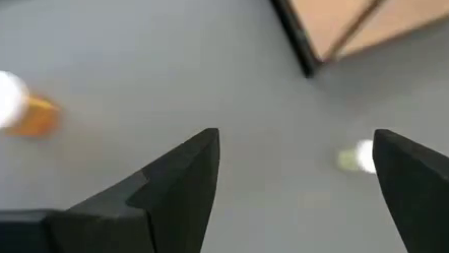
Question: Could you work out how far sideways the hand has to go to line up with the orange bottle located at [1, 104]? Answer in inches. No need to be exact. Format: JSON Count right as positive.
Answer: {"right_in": -8}

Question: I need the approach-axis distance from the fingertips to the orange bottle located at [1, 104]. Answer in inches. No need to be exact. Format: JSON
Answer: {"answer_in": 5}

